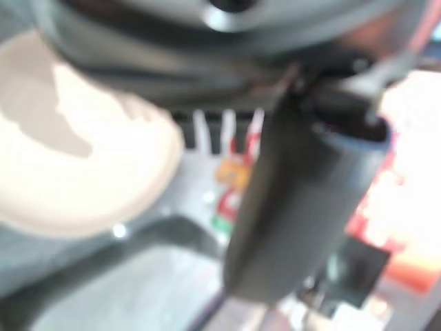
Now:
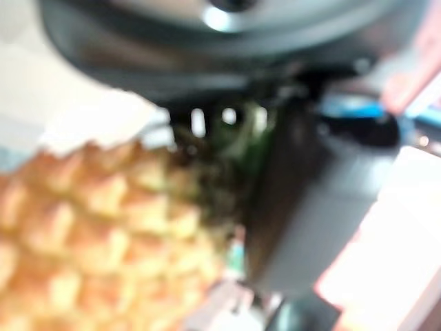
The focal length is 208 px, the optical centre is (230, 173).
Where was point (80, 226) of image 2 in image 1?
out of view
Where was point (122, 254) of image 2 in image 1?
out of view
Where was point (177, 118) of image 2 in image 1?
on the gripper
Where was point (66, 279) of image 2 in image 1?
out of view
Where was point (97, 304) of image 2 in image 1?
out of view
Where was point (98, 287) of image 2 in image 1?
out of view
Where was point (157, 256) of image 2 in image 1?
out of view
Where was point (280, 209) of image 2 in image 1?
on the gripper
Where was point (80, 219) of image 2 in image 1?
out of view
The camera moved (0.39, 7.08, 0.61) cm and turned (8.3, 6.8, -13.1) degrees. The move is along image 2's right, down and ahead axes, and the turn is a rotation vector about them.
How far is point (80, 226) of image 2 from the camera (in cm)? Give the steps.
In image 1: out of view, so can't triangulate
Depth ~ 6.5 cm
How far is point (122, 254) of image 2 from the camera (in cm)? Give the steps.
In image 1: out of view, so can't triangulate
Depth ~ 6.9 cm
